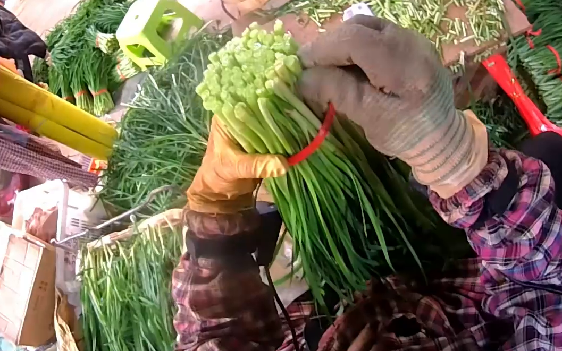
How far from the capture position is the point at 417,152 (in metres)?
0.188

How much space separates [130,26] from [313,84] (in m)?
1.380

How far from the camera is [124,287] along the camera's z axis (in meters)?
0.682

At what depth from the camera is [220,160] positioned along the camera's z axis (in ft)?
0.853

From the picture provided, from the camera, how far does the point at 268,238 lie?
1.195 ft

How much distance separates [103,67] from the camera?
1466 mm

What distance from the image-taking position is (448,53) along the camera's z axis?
0.582 metres

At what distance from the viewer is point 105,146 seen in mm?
1049

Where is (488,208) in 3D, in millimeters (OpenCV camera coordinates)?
(147, 28, 197)

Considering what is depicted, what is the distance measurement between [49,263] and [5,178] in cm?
141.0

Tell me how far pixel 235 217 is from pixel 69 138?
0.950 meters

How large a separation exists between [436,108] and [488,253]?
15.2 cm

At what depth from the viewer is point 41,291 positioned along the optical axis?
78.6 cm

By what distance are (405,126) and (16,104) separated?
1.086m

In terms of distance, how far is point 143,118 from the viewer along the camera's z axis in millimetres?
1029

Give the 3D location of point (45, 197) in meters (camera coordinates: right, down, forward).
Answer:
(-0.977, 0.130, 1.123)

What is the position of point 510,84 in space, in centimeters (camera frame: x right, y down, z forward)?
(48.1, -15.8, 53.3)
